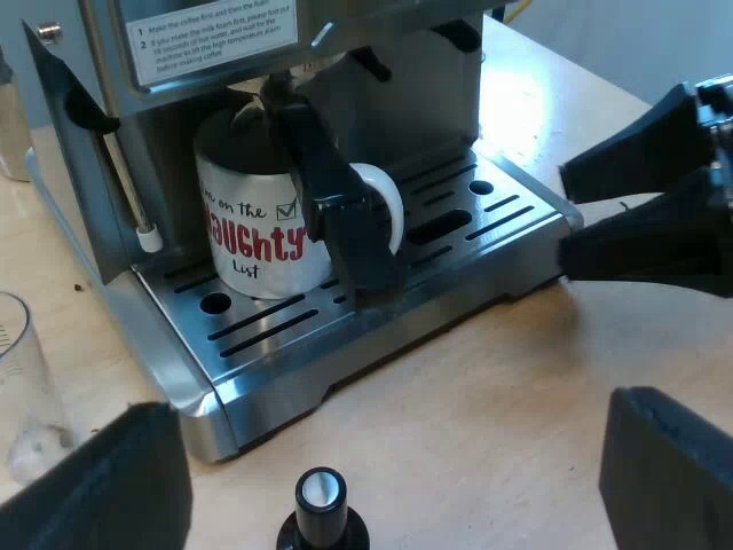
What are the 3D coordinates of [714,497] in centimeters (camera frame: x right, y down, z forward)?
(4.1, 2.5, 8.5)

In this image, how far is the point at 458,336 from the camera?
49.2 centimetres

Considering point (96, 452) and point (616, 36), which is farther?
point (616, 36)

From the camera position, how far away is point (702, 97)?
371 millimetres

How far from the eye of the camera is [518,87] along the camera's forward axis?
74.5cm

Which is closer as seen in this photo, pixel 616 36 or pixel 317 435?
pixel 317 435

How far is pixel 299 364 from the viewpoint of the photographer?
1.318 feet

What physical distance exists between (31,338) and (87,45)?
159 mm

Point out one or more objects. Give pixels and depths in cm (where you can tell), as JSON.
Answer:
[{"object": "black-knobbed tamper", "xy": [321, 510], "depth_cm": 32.3}, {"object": "clear measuring glass", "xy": [23, 378]}, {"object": "dark holder handle", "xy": [344, 218], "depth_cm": 27.8}, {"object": "white printed ceramic mug", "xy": [246, 229], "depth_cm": 39.1}]

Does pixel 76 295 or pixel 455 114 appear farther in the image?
pixel 455 114

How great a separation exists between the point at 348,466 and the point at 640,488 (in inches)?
12.72

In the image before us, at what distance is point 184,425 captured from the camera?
385 mm

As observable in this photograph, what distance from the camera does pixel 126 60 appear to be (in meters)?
0.253

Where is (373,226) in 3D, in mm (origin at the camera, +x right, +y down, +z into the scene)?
(-1, -26, 275)

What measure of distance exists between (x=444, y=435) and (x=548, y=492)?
0.068m

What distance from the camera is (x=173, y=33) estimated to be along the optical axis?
25.7 cm

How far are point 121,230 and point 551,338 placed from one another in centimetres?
29.7

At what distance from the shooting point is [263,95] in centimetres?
33.8
